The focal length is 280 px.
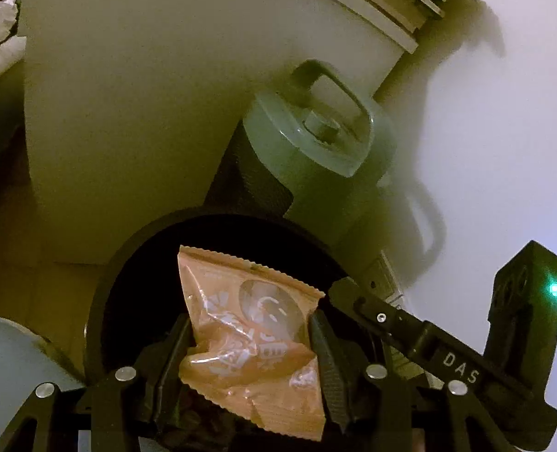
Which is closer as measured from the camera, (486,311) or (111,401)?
(111,401)

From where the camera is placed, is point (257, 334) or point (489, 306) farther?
point (489, 306)

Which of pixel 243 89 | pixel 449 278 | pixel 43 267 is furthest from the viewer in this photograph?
pixel 43 267

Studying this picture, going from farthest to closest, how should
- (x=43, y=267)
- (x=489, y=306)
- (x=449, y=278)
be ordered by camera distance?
(x=43, y=267), (x=449, y=278), (x=489, y=306)

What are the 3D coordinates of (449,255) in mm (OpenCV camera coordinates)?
(242, 36, 347)

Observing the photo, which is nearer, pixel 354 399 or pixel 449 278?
pixel 354 399

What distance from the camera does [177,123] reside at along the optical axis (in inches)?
15.65

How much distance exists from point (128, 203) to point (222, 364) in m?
0.49

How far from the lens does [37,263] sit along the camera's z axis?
52.1 cm

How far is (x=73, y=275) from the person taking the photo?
0.56m

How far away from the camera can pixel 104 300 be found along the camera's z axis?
0.532 ft

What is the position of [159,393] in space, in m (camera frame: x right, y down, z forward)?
(-0.033, 0.048, 0.065)

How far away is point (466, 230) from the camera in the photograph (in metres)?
0.33

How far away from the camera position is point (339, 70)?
15.55 inches

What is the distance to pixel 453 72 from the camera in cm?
34.1

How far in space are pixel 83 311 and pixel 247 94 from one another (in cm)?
58.3

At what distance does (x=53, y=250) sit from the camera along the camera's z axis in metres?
0.53

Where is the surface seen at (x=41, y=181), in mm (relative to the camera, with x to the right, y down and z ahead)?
(-437, -95, 388)

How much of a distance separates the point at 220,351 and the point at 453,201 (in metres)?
0.38

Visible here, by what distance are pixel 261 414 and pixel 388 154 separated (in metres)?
0.27

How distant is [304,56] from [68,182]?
455 mm

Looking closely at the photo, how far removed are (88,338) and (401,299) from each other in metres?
0.41

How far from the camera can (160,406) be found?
6.2 cm
